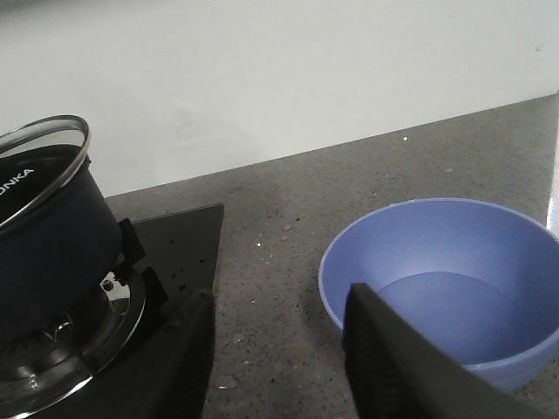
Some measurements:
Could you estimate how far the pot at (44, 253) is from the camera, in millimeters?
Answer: approximately 298 millimeters
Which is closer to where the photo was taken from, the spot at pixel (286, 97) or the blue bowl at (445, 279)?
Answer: the blue bowl at (445, 279)
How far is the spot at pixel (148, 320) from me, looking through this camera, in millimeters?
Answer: approximately 384 millimeters
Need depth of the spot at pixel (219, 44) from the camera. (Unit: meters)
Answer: approximately 0.542 meters
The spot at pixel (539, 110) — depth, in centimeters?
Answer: approximately 56.7 centimeters
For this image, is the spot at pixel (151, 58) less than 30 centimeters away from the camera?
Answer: no
